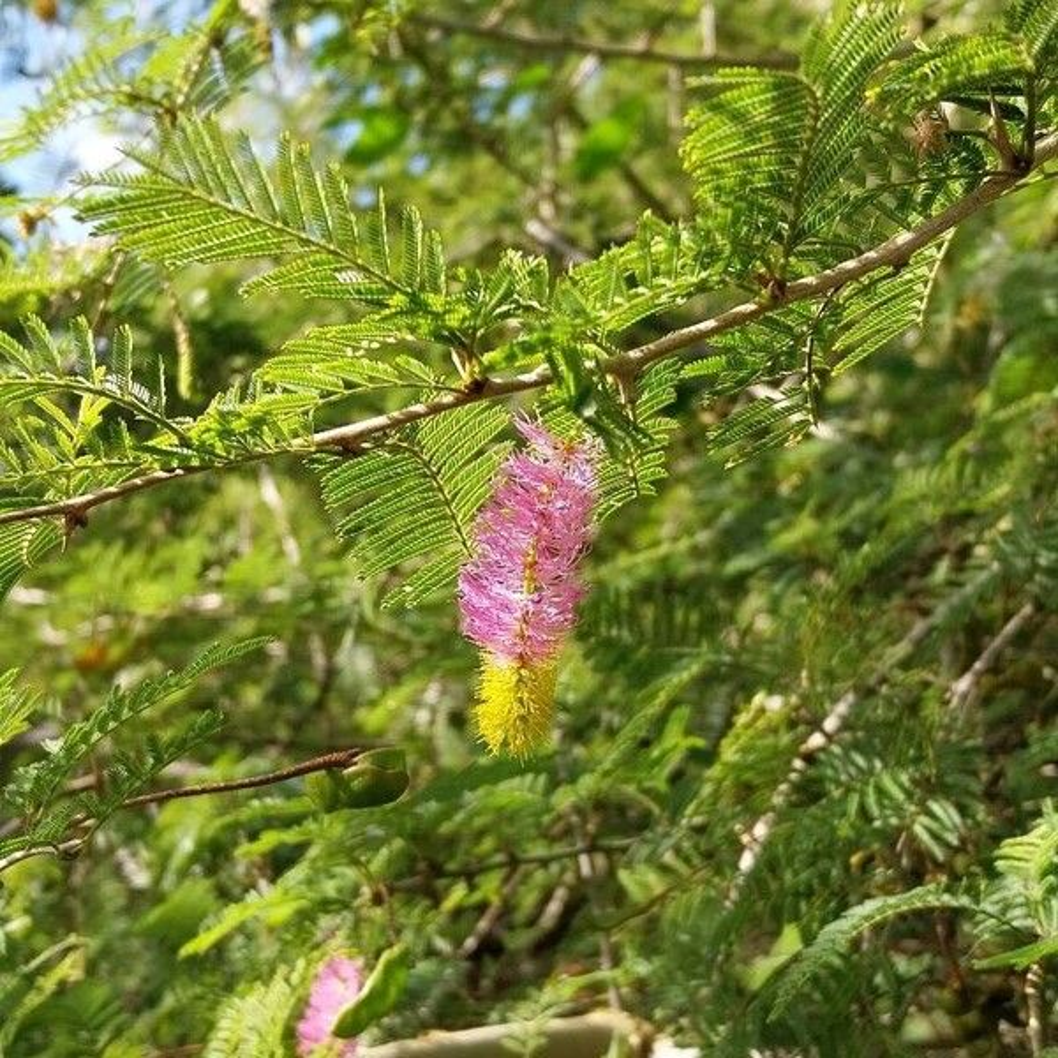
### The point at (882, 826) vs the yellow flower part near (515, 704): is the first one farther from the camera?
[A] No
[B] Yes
[B] Yes

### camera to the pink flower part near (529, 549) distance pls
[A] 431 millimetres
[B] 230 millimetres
[A] 431 millimetres

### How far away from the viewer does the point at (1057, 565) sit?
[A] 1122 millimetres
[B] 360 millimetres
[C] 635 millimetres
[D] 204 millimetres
[C] 635 millimetres

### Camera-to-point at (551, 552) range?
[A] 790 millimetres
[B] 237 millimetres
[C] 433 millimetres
[C] 433 millimetres

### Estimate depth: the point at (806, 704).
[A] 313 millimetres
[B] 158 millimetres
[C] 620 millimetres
[C] 620 millimetres

